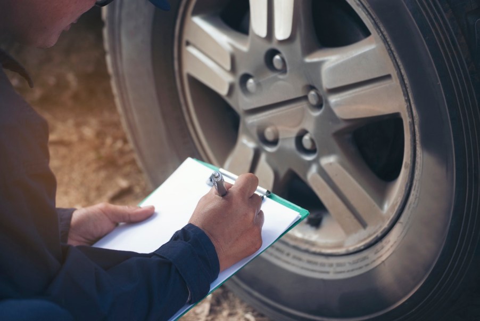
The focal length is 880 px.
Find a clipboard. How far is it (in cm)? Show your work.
Position in the image: (184, 209)
Edge pixels: (94, 244), (307, 210)
Size in the image = √((307 - 94)² + (244 - 210)²) = 216 px
Actual size ≈ 28.3 cm
Distance from the camera = focal length · actual size / size in the image = 880 · 28.3 / 216 = 115.3 cm
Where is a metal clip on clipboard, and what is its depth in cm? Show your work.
Position in the image: (234, 178)
Edge pixels: (208, 177), (270, 193)
Size in the image = √((270 - 208)² + (193 - 177)²) = 64 px
Actual size ≈ 8.3 cm
Distance from the camera = focal length · actual size / size in the image = 880 · 8.3 / 64 = 114.1 cm
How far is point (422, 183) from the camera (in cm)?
104.5
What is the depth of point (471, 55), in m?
0.958
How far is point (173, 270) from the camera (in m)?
1.006
